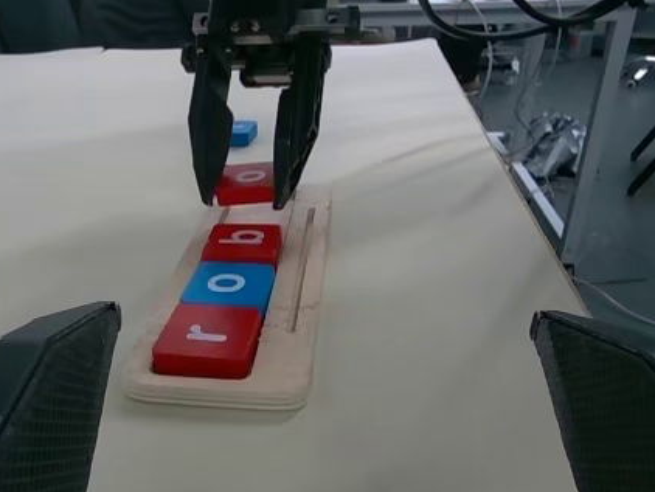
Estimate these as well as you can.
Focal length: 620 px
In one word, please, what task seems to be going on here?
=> Spelling
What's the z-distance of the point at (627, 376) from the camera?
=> 7.7cm
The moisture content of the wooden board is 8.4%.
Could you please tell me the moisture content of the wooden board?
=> 8.4%
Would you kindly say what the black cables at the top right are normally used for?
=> Carrying power or data
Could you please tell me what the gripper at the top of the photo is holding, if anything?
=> It is holding a red tile with a white letter o on it.
